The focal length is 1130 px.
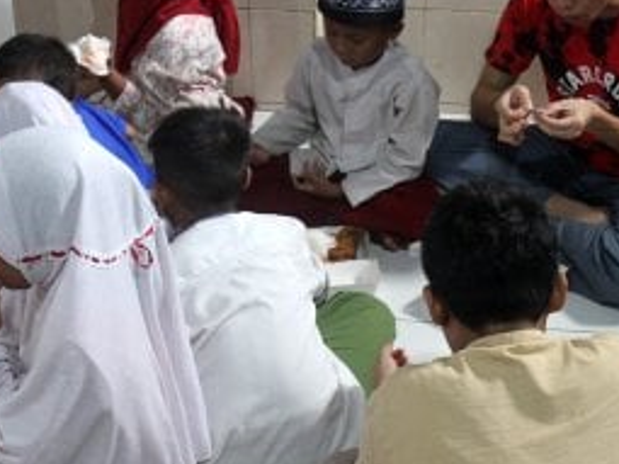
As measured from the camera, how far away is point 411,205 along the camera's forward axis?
3.19 meters

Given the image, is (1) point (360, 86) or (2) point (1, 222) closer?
(2) point (1, 222)

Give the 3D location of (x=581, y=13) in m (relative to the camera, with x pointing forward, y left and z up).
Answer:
(2.83, -0.69, 0.55)

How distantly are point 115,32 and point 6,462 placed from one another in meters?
2.11

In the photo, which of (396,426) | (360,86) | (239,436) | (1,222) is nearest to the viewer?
(396,426)

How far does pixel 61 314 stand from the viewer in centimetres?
199

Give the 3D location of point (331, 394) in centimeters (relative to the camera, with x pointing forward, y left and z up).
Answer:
(238, -5, -34)

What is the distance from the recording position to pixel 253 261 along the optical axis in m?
2.38

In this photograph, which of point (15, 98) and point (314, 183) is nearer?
point (15, 98)

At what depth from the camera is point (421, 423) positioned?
63.8 inches

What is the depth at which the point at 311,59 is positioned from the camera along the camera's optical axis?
10.6 ft

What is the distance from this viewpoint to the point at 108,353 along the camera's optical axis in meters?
2.02

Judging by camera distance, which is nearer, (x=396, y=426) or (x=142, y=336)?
(x=396, y=426)

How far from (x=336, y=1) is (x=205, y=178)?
0.80 meters

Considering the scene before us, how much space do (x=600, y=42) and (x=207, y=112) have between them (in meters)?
1.13

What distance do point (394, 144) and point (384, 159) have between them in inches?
1.9

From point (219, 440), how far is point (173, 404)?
0.17m

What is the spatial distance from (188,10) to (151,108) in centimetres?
31

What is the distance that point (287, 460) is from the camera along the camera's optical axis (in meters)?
2.40

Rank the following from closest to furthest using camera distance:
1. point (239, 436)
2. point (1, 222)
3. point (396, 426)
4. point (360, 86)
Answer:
1. point (396, 426)
2. point (1, 222)
3. point (239, 436)
4. point (360, 86)

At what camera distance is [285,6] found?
3.73 metres

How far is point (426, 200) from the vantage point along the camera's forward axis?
320 cm

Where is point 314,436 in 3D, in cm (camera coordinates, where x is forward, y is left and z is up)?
(238, -1, -43)
